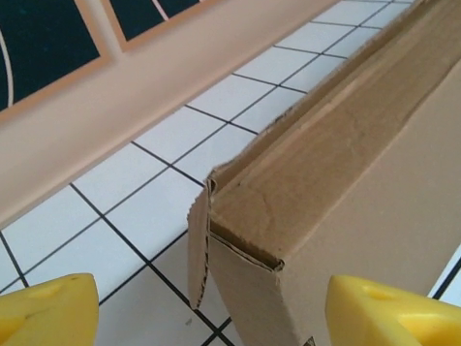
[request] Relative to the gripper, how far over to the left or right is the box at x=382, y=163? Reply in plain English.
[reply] To line the gripper up with the box at x=382, y=163, it needs to move 7.7 cm right.
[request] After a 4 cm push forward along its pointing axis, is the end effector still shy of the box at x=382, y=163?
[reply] yes
